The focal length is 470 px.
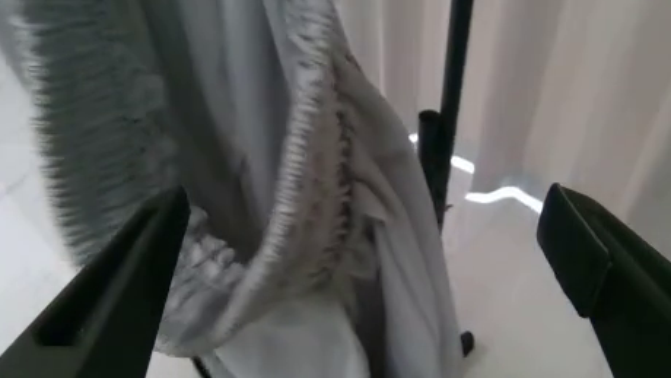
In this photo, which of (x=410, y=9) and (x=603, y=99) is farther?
(x=410, y=9)

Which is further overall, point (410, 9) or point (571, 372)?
point (410, 9)

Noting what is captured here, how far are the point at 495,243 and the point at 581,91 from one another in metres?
0.44

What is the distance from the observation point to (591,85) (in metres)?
1.02

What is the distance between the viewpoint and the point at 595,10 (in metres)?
0.94

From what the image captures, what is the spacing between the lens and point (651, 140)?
967mm

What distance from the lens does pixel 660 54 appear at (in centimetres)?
89.1

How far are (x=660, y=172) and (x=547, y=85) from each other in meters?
0.31

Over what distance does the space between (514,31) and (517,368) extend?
759mm

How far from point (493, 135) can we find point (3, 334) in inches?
54.05

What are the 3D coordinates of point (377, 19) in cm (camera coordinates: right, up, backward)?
(11.9, 48.9, -139.0)

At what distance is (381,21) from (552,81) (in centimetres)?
51.5

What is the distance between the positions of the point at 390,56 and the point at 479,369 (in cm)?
89.8

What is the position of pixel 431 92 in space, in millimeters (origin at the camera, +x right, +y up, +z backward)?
(279, 282, -1405)

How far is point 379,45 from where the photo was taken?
143.7 cm

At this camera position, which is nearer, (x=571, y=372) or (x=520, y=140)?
(x=571, y=372)

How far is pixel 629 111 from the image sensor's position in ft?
3.23

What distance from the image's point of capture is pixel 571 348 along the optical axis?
1043 mm

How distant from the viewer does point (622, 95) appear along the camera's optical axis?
38.54 inches

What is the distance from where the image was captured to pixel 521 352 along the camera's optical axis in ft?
3.44

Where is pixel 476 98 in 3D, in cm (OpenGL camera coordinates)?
(37.7, 24.2, -128.5)
